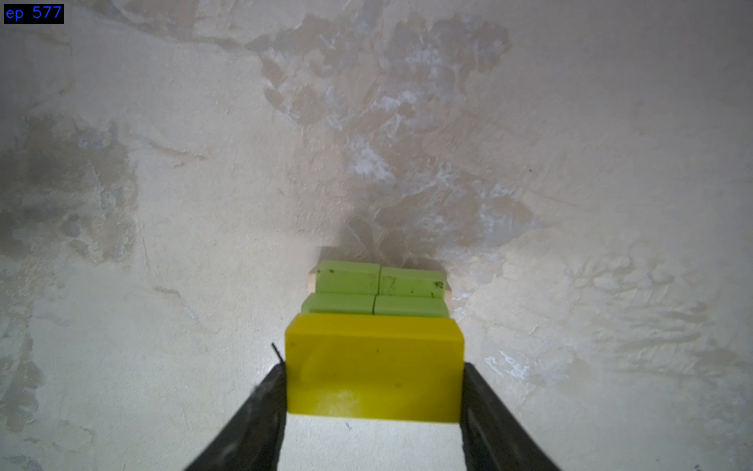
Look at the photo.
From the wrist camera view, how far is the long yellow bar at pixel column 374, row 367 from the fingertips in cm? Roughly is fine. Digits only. 1
